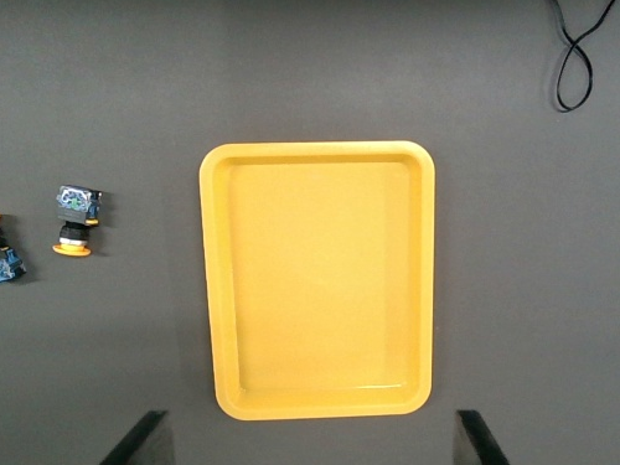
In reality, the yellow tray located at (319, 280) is 10.5 inches wide.
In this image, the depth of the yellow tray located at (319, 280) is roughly 23.2 inches.
